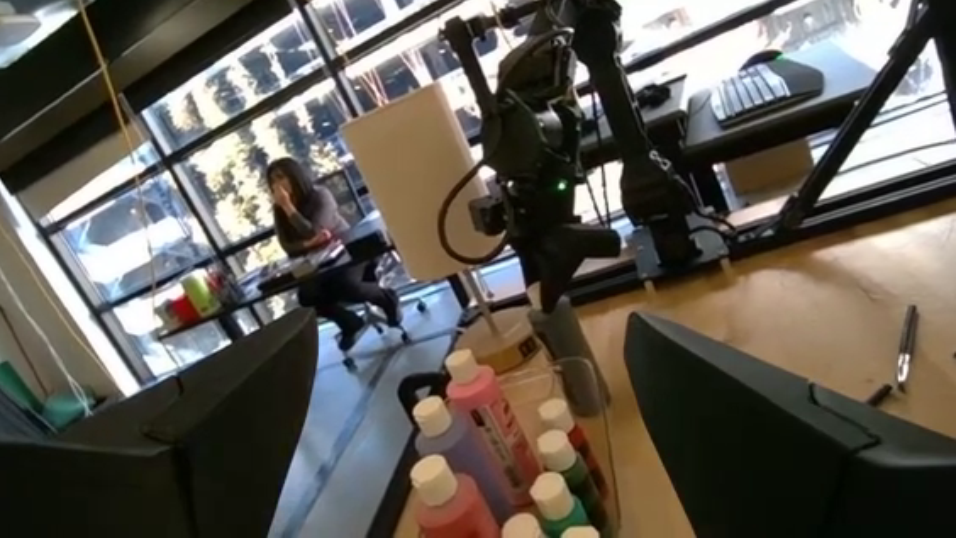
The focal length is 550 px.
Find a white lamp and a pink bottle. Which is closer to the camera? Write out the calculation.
White lamp: pixel (407, 145), depth ≈ 72.5 cm
Pink bottle: pixel (475, 394), depth ≈ 51.0 cm
Comparison: 51.0 < 72.5
Closer: pink bottle
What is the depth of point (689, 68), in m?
3.106
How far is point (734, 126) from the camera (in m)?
1.095
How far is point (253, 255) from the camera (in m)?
4.123
